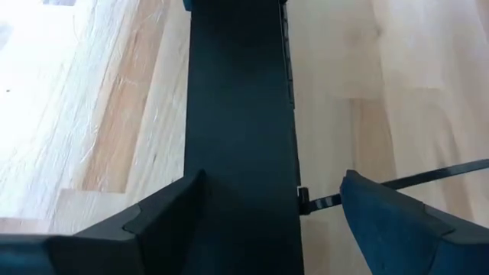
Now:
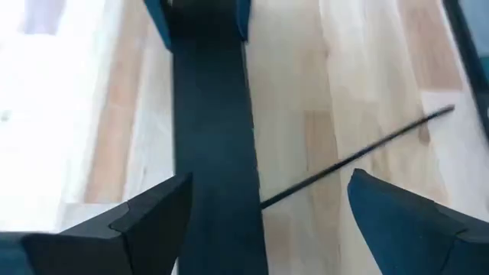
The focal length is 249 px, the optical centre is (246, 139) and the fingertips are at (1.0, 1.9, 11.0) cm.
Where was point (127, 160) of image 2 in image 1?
[136, 141]
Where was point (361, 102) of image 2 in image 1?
[421, 90]
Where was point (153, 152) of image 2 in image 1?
[165, 133]
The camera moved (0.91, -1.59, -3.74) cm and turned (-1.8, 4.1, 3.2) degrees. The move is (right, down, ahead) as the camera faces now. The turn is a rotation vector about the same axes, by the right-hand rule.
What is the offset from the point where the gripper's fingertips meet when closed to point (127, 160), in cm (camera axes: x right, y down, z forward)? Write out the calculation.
In image 1: (136, 141)
Lens distortion: small
Without the rotation = (136, 141) rotated by (1.8, -4.1, -3.2) degrees = (114, 140)
Parallax in y = 140 - 160 = -20 px
Pixels from centre = 140 - 139 = 1 px
Depth = (focal length * move down - pixels from centre * move ahead) / parallax = (249 * (-1.59) - 1 * (-3.74)) / (-20) = (-395.91 - (-3.74)) / (-20) = -392.17 / (-20) = 19.6 cm
Right of the camera = (x - centre x) * depth / focal length = (127 - 246) * 19.6 / 249 = -9.4 cm
Down from the camera = (y - centre y) * depth / focal length = (160 - 139) * 19.6 / 249 = 1.7 cm
From the fingertips = (right, down, depth) - fingertips = (-9.4, 1.7, 19.6) - (1.0, 1.9, 11.0) = (-10.4, -0.2, 8.6) cm
Would the fingertips close on that exact spot? no
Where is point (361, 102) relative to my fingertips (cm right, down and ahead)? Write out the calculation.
In image 1: (421, 90)
Lens distortion: small
Without the rotation = (421, 90) rotated by (1.8, -4.1, -3.2) degrees = (394, 75)
Parallax in x = 394 - 361 = 33 px
Pixels from centre = 394 - 246 = 148 px
Depth = (focal length * move right - pixels from centre * move ahead) / parallax = (249 * 0.91 - 148 * (-3.74)) / 33 = (226.59 - (-553.52)) / 33 = 780.11 / 33 = 23.6 cm
Right of the camera = (x - centre x) * depth / focal length = (361 - 246) * 23.6 / 249 = 10.9 cm
Down from the camera = (y - centre y) * depth / focal length = (102 - 139) * 23.6 / 249 = -3.5 cm
From the fingertips = (right, down, depth) - fingertips = (10.9, -3.5, 23.6) - (1.0, 1.9, 11.0) = (9.9, -5.4, 12.6) cm
Would the fingertips close on that exact spot? no
